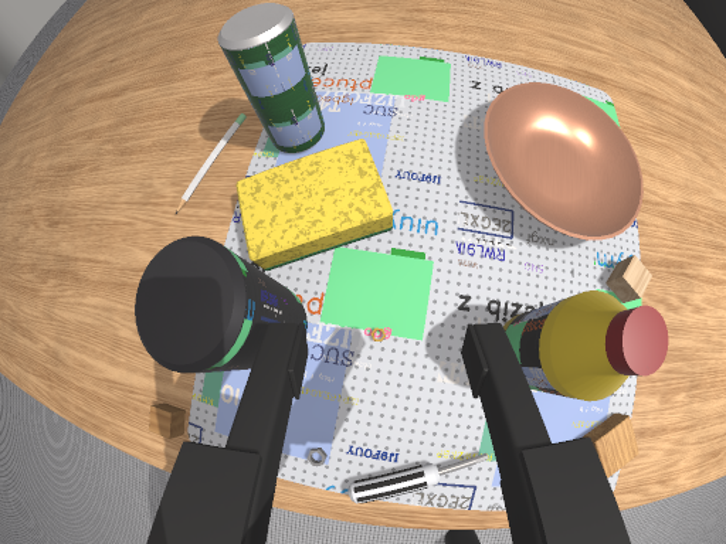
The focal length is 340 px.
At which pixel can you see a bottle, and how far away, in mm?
[587,344], 128 mm

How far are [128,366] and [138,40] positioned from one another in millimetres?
533

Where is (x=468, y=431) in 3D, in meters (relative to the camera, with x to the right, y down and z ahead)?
(0.079, 0.120, 0.225)

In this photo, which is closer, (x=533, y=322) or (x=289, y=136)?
(x=533, y=322)

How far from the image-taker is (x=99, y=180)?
1.031 ft

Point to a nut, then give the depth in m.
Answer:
[316, 462], 0.224 m

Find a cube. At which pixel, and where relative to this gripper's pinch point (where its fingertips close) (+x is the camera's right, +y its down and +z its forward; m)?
(166, 420), offset (-0.167, 0.093, 0.092)

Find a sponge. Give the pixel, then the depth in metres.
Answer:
[314,206], 0.240 metres

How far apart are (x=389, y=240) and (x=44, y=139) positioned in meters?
0.612

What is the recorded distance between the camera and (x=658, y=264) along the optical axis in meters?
0.240

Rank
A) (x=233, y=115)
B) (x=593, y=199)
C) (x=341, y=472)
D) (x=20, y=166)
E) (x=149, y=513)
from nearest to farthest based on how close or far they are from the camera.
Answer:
(x=341, y=472), (x=593, y=199), (x=233, y=115), (x=20, y=166), (x=149, y=513)

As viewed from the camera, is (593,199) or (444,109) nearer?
(593,199)

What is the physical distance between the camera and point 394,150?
11.20 inches

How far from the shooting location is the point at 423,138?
28.6 cm

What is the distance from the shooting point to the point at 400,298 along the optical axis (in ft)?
0.832

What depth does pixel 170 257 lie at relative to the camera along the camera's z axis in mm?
144

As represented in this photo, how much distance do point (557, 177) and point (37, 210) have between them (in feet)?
2.152

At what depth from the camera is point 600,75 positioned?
297mm

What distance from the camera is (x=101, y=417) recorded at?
0.246 m

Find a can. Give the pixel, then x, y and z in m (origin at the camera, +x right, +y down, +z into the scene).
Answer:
(209, 308), at (-0.067, 0.016, 0.136)

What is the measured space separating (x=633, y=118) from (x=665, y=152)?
0.189 feet

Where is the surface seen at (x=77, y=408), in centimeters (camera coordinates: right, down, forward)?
(-31.0, 14.8, 25.0)

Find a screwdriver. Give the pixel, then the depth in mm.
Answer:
[404, 480], 204 mm
